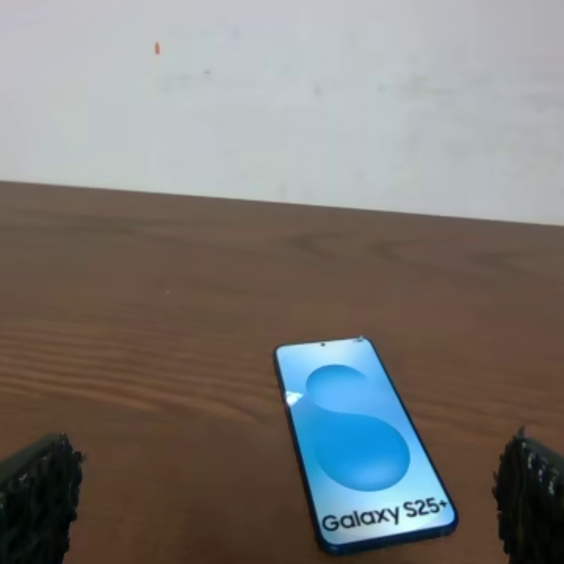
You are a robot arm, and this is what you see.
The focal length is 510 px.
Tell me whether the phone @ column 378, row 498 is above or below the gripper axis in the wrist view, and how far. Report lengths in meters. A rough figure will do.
0.15m down
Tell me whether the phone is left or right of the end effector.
right
